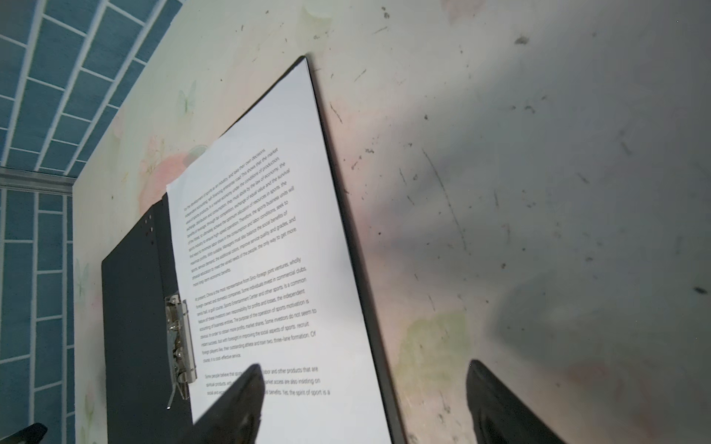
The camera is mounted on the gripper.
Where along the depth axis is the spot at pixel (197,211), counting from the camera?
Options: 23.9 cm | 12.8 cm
23.9 cm
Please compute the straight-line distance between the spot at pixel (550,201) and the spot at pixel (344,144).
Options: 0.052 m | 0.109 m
0.109 m
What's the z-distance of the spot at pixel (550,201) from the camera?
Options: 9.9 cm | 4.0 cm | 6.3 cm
9.9 cm
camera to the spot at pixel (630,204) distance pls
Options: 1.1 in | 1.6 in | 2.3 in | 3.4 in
3.4 in
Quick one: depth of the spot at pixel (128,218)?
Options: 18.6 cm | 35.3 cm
35.3 cm
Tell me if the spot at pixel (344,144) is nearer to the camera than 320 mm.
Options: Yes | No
Yes
